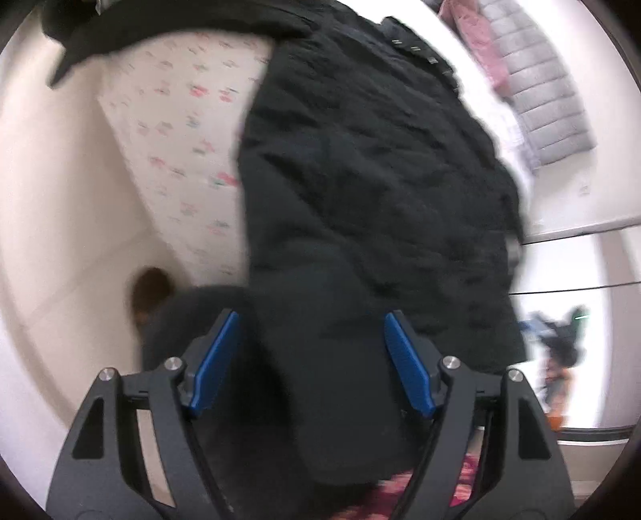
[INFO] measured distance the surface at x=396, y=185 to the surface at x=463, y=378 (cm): 20.3
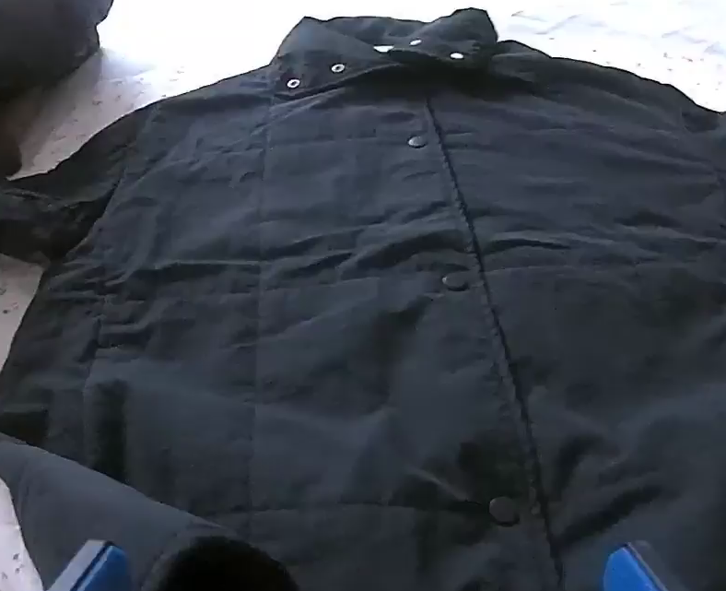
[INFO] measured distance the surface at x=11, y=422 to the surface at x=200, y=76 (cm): 51.6
